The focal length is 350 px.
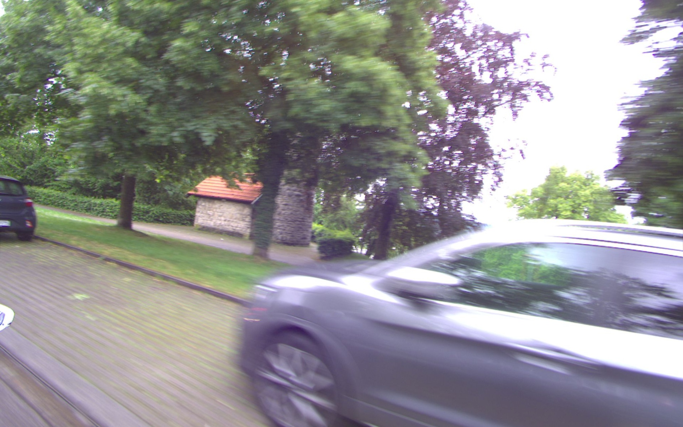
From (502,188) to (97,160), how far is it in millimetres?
18647

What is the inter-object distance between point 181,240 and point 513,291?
1761 cm

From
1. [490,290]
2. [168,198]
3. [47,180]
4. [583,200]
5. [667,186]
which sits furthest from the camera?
[583,200]

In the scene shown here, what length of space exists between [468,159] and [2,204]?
16.3 meters

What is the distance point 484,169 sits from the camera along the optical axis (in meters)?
20.2

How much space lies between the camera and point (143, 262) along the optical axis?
7155 millimetres

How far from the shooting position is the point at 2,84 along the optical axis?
32.8 feet

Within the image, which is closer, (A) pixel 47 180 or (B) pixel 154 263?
(B) pixel 154 263

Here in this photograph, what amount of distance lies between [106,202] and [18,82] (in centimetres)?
1927

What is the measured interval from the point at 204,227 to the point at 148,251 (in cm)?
1769

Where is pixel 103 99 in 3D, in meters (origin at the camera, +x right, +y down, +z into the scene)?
(-4.21, -2.09, 6.18)

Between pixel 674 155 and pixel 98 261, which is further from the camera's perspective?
pixel 98 261

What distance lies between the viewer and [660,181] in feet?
20.7

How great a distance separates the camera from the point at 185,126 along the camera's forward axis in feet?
24.7

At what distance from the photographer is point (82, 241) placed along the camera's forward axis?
8939mm

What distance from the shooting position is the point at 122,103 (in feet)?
21.0

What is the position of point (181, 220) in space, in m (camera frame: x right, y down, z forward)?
(-12.97, -0.22, 28.26)

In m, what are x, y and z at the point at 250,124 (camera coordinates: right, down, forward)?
(-2.11, -2.18, 8.03)

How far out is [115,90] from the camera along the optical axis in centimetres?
638

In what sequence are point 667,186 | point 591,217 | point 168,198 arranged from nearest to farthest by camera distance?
point 667,186
point 168,198
point 591,217

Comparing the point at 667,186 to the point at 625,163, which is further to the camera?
the point at 625,163

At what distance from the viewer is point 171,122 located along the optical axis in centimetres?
740

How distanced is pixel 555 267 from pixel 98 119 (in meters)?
7.33
